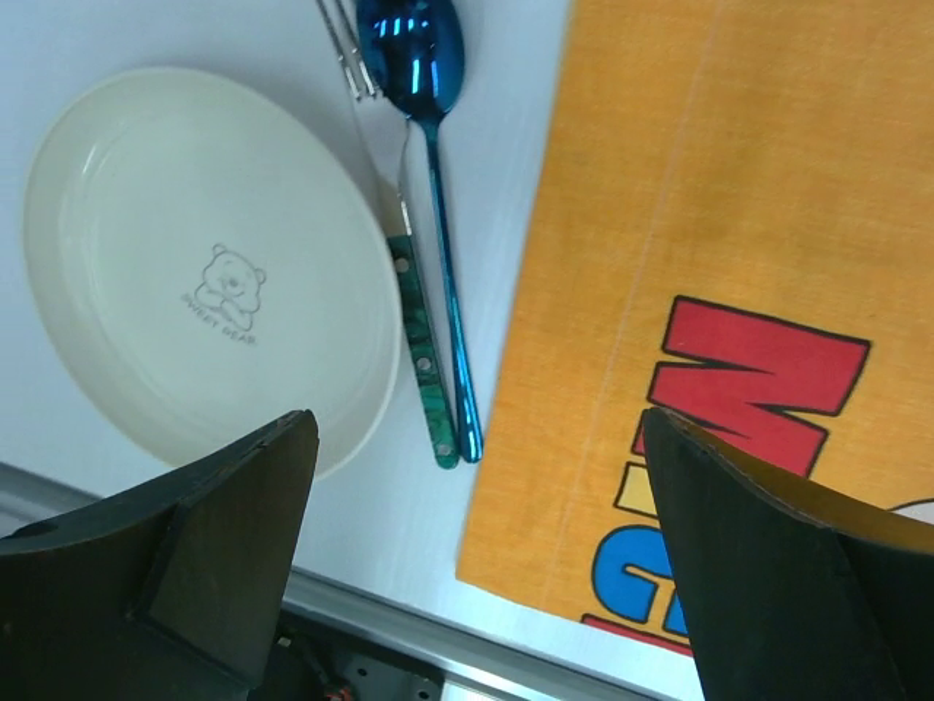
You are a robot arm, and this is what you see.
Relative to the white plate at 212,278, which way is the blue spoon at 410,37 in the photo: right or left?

right

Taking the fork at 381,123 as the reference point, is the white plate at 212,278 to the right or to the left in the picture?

left

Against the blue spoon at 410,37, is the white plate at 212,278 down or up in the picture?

down

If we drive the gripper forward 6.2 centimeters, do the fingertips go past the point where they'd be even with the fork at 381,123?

no

